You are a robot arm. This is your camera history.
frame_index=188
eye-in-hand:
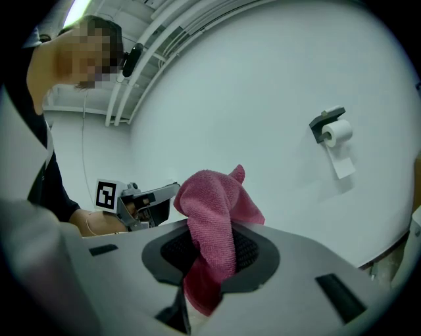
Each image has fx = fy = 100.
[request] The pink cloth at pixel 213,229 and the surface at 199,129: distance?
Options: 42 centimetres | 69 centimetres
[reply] 69 centimetres
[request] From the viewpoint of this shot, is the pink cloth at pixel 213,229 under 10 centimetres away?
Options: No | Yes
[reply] Yes
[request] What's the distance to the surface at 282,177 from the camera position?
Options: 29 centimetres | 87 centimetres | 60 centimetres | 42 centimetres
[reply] 42 centimetres
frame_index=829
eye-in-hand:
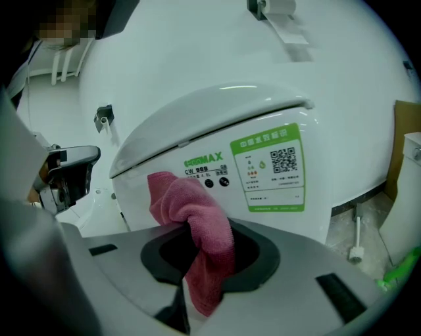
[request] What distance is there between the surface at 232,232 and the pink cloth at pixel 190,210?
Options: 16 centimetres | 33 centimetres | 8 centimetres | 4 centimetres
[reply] 4 centimetres
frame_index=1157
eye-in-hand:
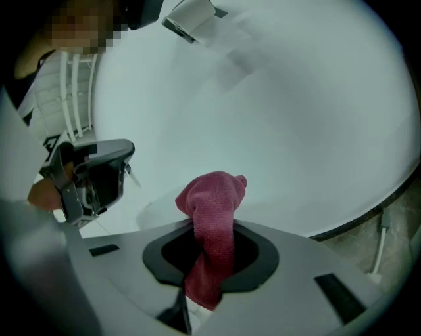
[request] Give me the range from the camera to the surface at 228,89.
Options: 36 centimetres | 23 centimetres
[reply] 23 centimetres
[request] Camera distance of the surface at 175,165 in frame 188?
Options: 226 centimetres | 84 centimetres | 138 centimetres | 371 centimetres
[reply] 84 centimetres
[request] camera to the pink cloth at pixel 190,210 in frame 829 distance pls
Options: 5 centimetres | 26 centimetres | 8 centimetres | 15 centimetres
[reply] 8 centimetres
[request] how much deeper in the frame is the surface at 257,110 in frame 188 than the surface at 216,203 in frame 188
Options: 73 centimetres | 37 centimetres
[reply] 37 centimetres
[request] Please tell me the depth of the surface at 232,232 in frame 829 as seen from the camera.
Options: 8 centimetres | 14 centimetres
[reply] 8 centimetres
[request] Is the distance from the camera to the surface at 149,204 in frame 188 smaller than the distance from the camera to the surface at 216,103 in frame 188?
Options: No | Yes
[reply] Yes
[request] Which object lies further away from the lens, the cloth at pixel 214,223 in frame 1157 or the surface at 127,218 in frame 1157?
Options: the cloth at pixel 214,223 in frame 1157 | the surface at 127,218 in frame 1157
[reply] the surface at 127,218 in frame 1157
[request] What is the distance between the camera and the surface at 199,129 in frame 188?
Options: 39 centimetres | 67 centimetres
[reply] 67 centimetres
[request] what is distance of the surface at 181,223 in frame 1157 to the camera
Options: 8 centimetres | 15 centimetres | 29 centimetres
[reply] 8 centimetres
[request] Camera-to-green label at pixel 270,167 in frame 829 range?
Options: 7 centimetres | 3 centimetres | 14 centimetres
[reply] 7 centimetres
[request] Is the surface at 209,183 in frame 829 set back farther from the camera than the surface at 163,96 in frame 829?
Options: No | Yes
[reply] No
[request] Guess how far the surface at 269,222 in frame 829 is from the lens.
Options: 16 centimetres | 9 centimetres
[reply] 9 centimetres
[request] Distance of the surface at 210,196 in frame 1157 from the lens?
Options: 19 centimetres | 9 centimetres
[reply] 9 centimetres
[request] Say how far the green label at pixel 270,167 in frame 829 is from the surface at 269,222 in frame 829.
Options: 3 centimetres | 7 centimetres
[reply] 7 centimetres
